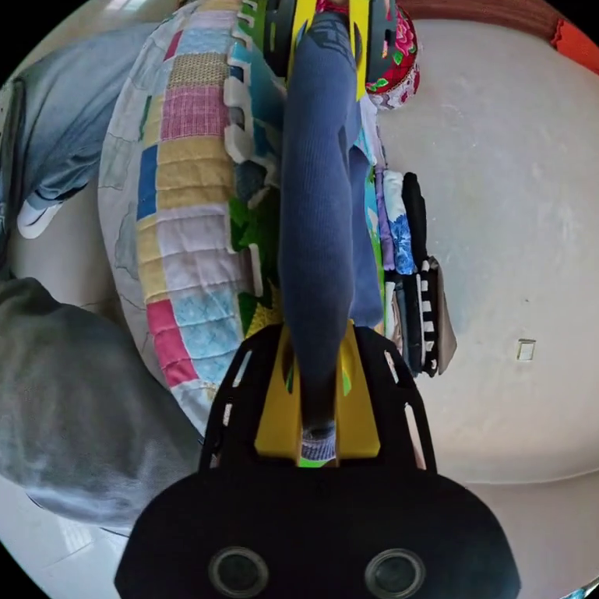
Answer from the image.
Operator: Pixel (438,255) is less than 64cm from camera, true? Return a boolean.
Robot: False
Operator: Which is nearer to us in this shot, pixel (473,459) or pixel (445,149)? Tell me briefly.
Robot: Pixel (445,149) is the nearer one.
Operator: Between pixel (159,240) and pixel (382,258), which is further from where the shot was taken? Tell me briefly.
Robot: Pixel (382,258) is more distant.
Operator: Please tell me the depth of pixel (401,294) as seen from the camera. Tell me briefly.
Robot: Somewhere near 79.2cm.
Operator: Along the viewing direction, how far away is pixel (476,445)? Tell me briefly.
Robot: It's 100.7cm away.
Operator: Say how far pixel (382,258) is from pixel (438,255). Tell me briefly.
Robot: I'd say 47.8cm.
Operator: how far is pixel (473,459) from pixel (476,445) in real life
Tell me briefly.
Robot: Just about 18.2cm.
